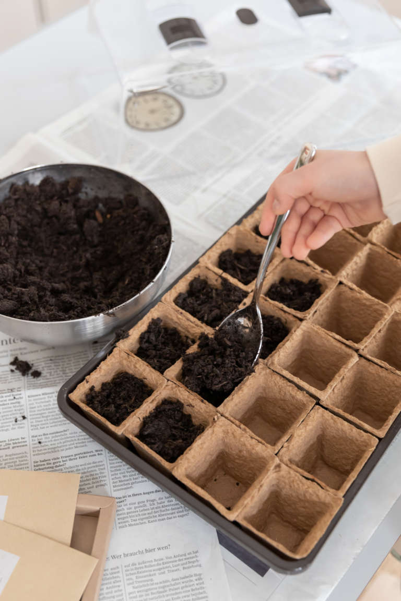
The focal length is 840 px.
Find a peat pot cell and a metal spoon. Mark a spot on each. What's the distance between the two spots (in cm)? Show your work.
Peat pot cell: pixel (290, 511), depth ≈ 57.3 cm
Metal spoon: pixel (252, 311), depth ≈ 62.3 cm
Difference across the image ≈ 13.8 cm
Depth difference = 62.3 - 57.3 = 5.0 cm
Straight-line distance = √(difference across the image² + depth difference²) = √(13.8² + 5.0²) = 14.7 cm
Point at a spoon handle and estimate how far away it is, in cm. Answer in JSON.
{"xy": [279, 224], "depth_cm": 58.6}
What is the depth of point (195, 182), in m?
0.819
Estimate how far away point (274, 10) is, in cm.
81.7
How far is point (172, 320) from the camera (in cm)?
63.4
